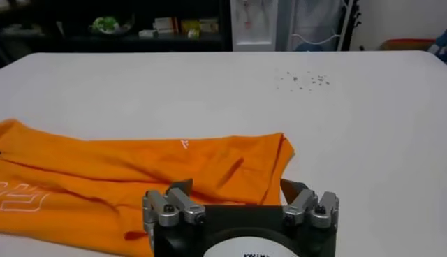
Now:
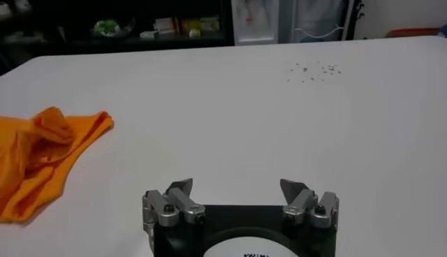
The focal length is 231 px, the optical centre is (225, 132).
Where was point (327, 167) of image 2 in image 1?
[306, 176]
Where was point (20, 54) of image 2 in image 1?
[17, 47]
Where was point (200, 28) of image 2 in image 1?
[199, 29]
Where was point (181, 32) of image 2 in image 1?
[180, 32]
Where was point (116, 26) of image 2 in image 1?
[115, 24]
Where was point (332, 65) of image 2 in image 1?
[321, 76]
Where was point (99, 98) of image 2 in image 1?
[92, 98]
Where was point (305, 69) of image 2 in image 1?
[295, 79]
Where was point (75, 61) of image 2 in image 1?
[71, 60]
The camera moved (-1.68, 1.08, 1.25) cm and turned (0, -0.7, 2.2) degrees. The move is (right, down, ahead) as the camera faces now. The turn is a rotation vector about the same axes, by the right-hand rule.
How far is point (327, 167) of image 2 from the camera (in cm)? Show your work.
In image 1: (306, 176)
Lens distortion: small
With the camera's turn undone = (306, 176) rotated by (0, 0.7, -2.2) degrees = (311, 173)
Disparity in x = 311 − 327 = -16 px
Pixels from centre = 311 − 225 = 86 px
Depth = (focal length × move right − pixels from centre × move ahead) / disparity = (231 × (-1.68) − 86 × 1.25) / (-16) = (-388.08 − 107.5) / (-16) = -495.58 / (-16) = 31.0 cm
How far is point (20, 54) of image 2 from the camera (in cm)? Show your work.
In image 1: (17, 47)
Lens distortion: small
With the camera's turn undone = (17, 47) rotated by (0, 0.7, -2.2) degrees = (19, 56)
Disparity in y = 56 − 54 = 2 px, too small to triangulate
Depth ≈ 219.9 cm
